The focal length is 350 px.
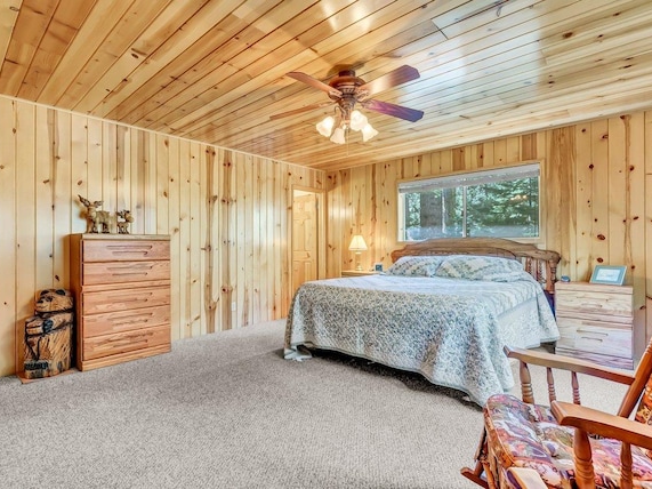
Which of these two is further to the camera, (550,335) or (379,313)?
(550,335)

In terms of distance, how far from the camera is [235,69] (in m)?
2.41

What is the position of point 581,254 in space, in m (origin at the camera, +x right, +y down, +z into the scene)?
(2.60, 0.10, 3.70)

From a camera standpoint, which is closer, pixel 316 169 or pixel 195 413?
pixel 195 413

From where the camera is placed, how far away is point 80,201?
10.6ft

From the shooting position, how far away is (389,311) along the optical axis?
279 centimetres

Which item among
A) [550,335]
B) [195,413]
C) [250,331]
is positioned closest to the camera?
[195,413]

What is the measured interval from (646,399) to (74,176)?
4.22 m

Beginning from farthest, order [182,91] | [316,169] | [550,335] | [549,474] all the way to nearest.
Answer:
[316,169] → [550,335] → [182,91] → [549,474]

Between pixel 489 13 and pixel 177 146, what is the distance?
332 cm

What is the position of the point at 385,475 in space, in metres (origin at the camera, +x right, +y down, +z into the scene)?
(0.27, 1.06, 1.62)

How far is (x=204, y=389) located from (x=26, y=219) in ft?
7.17

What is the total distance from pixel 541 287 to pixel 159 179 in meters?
4.26

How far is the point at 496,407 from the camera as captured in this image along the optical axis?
4.59ft

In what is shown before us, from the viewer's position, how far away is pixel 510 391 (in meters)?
2.45

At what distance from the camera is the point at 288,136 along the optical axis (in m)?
3.96

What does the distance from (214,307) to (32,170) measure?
2.29 m

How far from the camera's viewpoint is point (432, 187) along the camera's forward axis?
4731mm

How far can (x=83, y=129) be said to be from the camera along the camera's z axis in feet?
10.8

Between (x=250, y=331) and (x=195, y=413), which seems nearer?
(x=195, y=413)

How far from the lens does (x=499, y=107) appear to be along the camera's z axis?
3249 mm

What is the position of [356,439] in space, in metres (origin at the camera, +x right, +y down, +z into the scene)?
(0.16, 1.06, 1.92)

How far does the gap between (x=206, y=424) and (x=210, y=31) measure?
2.28 meters
